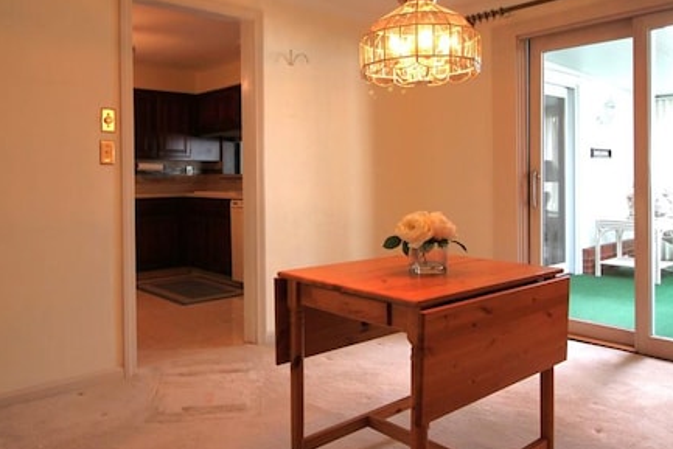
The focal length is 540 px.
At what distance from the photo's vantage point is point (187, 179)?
6210 millimetres

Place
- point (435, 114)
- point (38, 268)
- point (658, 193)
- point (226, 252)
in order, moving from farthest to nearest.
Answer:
point (226, 252) > point (435, 114) > point (658, 193) > point (38, 268)

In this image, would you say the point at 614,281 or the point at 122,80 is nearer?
the point at 122,80

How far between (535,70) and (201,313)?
9.60 ft

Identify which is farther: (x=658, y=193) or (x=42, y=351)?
(x=658, y=193)

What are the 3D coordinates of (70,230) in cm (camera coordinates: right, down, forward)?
(-129, 3, 259)

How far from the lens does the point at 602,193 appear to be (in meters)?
3.52

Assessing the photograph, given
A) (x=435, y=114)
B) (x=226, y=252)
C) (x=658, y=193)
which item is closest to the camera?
(x=658, y=193)

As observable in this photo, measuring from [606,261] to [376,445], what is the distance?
221cm

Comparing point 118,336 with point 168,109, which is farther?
point 168,109

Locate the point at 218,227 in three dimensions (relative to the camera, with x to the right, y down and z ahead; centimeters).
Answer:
(-119, 3, 538)

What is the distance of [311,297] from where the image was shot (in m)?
1.75

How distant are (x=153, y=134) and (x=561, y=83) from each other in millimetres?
3956

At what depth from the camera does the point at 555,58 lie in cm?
347

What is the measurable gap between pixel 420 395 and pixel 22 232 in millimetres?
1977

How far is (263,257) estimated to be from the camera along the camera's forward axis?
11.1ft

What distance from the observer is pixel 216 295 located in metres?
4.70

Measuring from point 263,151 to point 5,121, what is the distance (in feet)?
4.63

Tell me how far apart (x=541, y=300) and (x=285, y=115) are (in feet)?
6.99

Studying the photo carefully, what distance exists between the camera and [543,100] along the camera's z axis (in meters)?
3.53

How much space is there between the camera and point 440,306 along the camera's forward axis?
1498 mm

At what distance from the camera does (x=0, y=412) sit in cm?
238

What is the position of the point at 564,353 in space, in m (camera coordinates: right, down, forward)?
(0.79, 0.44, 1.93)
